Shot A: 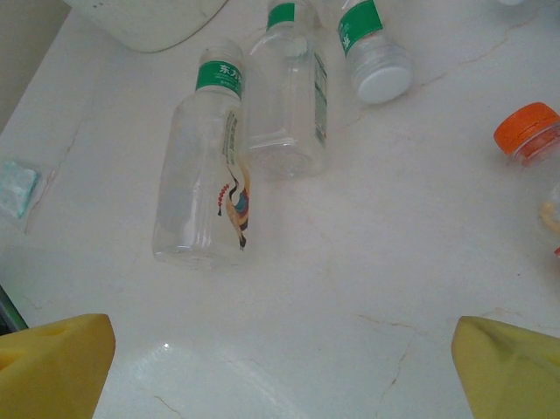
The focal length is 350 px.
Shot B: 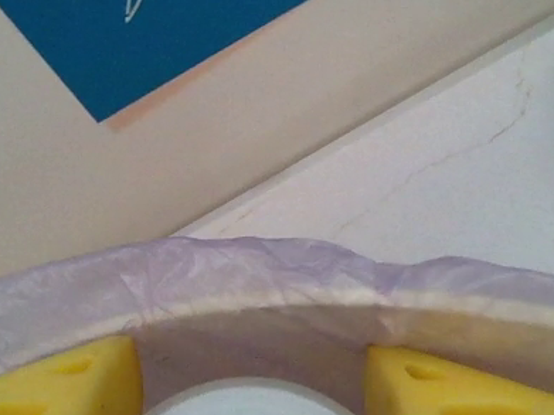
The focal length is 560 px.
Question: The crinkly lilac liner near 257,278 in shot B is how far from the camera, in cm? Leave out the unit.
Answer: 8.3

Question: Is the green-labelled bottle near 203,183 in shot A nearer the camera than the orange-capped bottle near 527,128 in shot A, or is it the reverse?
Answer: orange-capped bottle

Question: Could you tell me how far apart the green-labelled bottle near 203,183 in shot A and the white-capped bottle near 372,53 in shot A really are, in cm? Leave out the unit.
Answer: 14.5

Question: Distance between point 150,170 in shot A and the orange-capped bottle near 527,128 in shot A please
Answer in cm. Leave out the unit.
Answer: 32.5

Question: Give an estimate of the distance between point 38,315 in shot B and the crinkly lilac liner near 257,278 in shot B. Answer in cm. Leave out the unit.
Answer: 3.5

